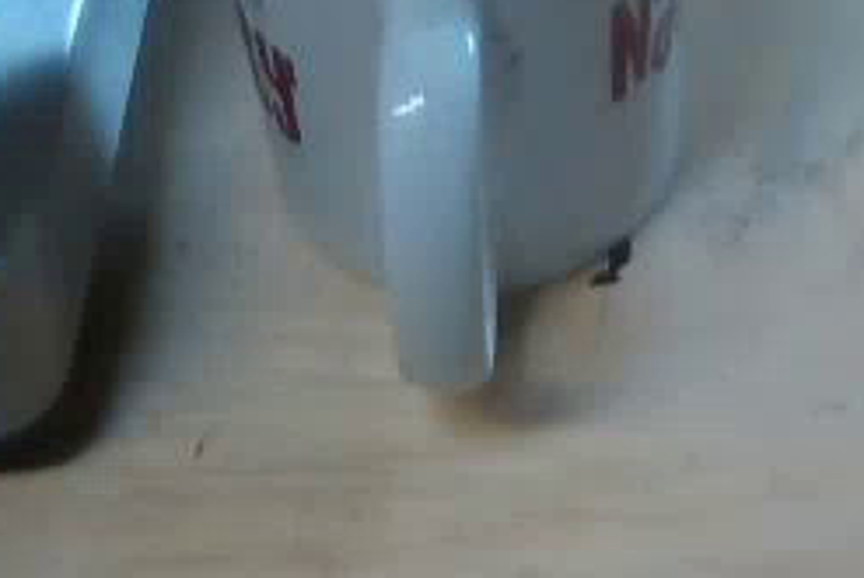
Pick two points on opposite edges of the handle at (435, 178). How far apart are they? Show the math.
Physical size ~ 1.6 cm
Opposite edges: (381, 181), (482, 176)
Size in the image = sqrt((482 - 381)**2 + (181 - 176)**2) = 101 px
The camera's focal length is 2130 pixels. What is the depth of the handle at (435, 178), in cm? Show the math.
Depth = focal length * physical size / size in the image = 2130 * 1.6 / 101 = 33.7 cm
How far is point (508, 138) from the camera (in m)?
0.373
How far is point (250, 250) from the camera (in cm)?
42.8
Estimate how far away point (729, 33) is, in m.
0.438
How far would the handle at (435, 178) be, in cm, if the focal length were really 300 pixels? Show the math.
Depth = focal length * physical size / size in the image = 300 * 1.6 / 101 = 4.8 cm
